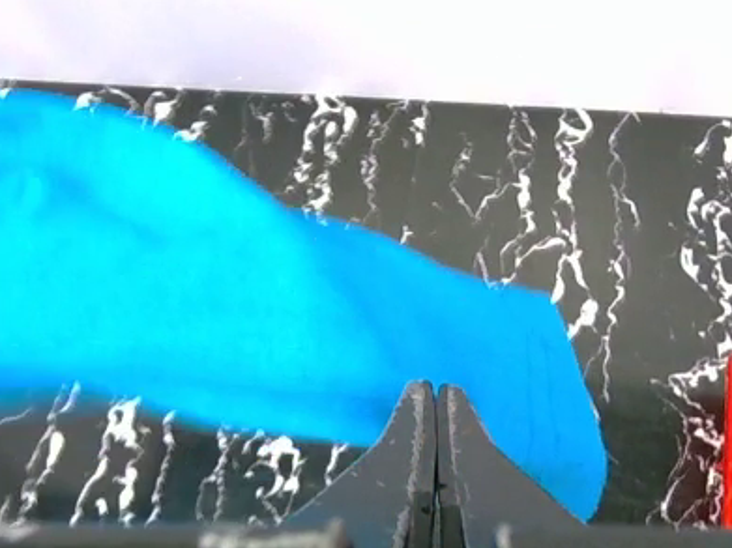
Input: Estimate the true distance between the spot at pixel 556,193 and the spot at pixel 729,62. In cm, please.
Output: Just about 16.2 centimetres.
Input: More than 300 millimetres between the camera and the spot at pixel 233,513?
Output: yep
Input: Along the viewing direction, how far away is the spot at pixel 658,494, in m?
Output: That's 0.485 metres.
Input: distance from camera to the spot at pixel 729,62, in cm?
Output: 53.2 centimetres or so.
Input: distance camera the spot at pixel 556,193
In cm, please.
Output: Somewhere near 59.1 centimetres.
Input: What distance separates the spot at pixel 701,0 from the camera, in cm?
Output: Estimated at 48.3 centimetres.
